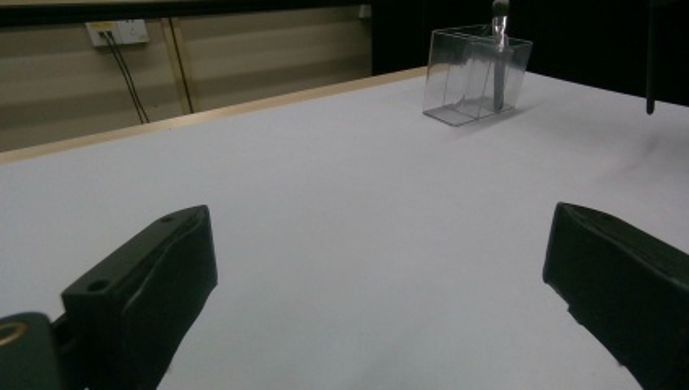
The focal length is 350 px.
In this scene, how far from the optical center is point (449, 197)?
293mm

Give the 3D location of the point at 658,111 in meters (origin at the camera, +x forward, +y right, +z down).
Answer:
(0.470, 0.424, -0.112)

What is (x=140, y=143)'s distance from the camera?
1.215 ft

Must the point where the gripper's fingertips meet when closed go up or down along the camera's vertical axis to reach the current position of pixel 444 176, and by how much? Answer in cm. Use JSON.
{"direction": "up", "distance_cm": 2.4}

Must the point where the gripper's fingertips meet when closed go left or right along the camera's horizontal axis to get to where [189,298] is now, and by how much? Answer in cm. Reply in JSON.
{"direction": "left", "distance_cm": 4.4}

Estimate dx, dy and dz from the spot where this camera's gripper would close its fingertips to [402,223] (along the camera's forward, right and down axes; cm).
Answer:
(15.0, 3.3, 1.5)

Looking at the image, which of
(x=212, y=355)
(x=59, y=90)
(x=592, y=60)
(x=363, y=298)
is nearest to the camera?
(x=212, y=355)

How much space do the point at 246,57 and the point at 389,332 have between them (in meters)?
1.57

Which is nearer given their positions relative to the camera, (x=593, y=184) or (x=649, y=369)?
(x=649, y=369)

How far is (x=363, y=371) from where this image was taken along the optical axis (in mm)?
168

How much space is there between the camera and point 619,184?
1.035ft

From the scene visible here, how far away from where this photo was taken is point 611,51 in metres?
0.77

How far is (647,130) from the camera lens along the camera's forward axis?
415 mm

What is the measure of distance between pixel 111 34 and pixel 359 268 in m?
1.37

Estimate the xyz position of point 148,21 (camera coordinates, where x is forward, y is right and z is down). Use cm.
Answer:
(123.2, -68.8, -61.0)

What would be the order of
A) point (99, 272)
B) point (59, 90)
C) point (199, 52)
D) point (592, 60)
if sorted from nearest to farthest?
point (99, 272), point (592, 60), point (59, 90), point (199, 52)

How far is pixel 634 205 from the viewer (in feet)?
0.95

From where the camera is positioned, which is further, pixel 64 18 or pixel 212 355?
pixel 64 18

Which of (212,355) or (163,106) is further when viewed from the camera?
(163,106)

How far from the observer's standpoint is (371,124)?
0.42 metres

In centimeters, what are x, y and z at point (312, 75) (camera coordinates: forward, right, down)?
(178.1, -15.6, -60.4)

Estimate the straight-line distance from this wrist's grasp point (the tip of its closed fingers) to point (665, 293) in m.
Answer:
0.07

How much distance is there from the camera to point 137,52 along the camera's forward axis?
4.105 ft

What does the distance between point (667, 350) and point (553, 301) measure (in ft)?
0.52

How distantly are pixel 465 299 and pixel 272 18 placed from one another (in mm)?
1599

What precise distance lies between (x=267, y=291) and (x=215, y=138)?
233mm

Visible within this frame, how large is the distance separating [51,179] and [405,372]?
33.5cm
